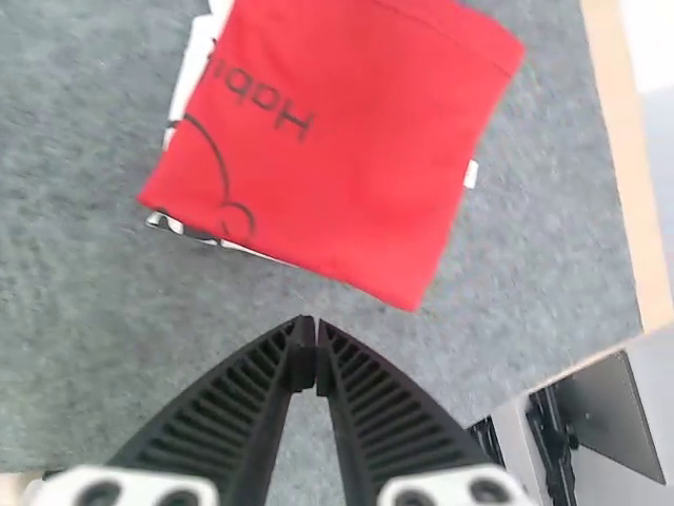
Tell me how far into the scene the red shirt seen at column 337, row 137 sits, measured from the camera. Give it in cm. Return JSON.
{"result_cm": 24.8}
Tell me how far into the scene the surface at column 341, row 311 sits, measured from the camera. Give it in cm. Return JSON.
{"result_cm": 30.9}
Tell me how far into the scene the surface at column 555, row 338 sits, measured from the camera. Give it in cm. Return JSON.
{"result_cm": 36.3}
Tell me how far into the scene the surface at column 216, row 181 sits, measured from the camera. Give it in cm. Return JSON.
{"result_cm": 23.8}
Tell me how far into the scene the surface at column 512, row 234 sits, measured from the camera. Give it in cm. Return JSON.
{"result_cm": 34.8}
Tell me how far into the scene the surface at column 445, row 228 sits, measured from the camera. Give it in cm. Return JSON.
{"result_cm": 23.8}
